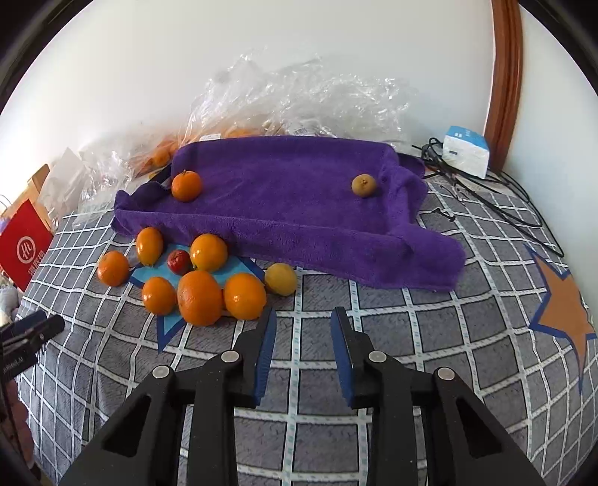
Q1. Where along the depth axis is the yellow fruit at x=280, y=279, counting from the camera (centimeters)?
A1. Looks like 16.7 centimeters.

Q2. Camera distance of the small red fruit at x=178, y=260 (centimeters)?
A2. About 18.6 centimeters from the camera.

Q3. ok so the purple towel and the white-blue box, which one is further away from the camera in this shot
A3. The white-blue box is deeper.

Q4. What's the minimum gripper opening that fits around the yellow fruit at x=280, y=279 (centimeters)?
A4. 2.5 centimeters, roughly.

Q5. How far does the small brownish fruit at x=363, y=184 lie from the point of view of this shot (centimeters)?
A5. Close to 23.5 centimeters.

